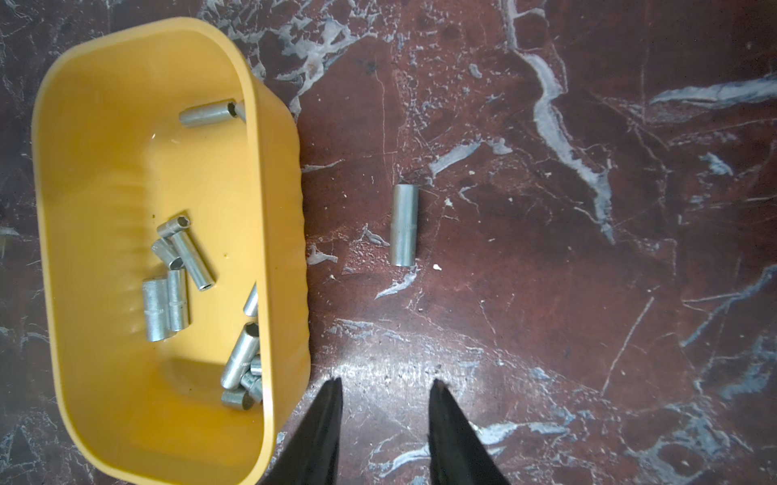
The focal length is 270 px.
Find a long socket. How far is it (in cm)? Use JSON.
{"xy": [182, 241], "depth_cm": 21.5}
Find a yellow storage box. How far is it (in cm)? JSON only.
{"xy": [125, 169], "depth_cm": 21.3}
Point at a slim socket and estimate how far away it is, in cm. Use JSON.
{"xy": [176, 275], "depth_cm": 21.9}
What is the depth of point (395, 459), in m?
0.196
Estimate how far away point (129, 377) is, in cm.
20.8
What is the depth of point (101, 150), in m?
0.197
